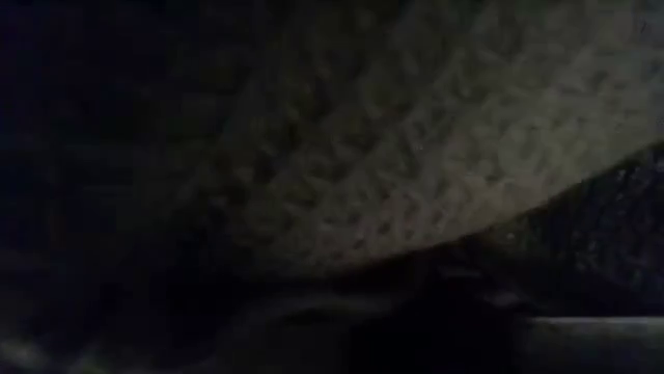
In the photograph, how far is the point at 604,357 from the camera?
0.134ft
